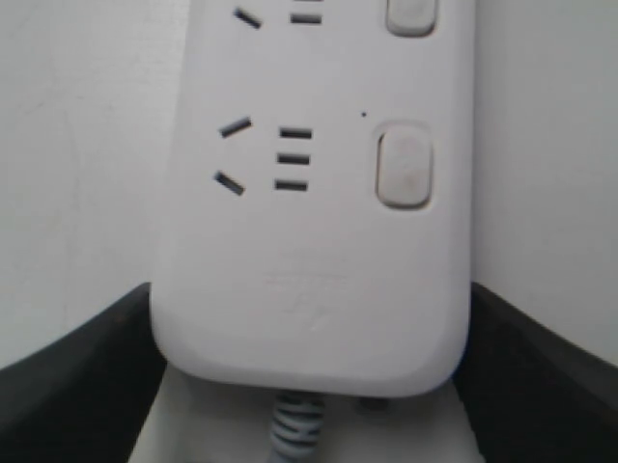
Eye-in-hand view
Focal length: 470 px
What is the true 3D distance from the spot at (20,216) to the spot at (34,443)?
9.1 centimeters

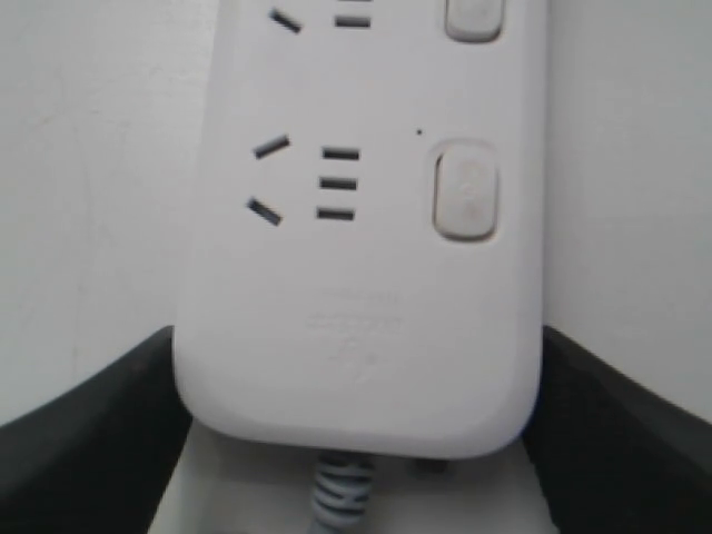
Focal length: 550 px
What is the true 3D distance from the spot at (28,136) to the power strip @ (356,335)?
11.0 centimeters

